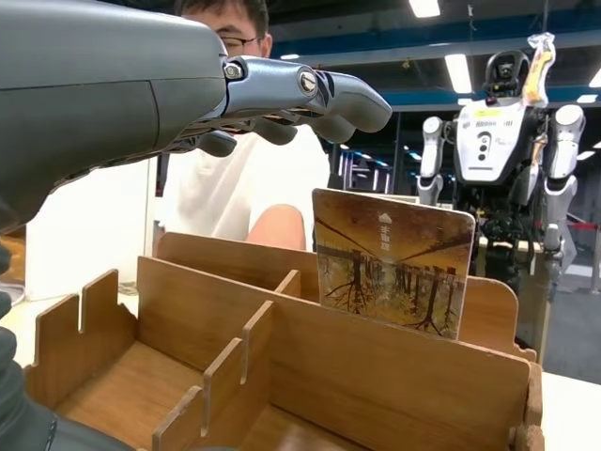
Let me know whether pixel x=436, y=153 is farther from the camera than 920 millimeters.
yes

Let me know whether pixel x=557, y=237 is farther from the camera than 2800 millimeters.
no

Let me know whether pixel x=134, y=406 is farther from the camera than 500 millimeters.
no

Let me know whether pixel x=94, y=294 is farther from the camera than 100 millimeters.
yes

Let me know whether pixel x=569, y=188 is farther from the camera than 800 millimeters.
yes

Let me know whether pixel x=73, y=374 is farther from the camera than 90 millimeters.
yes

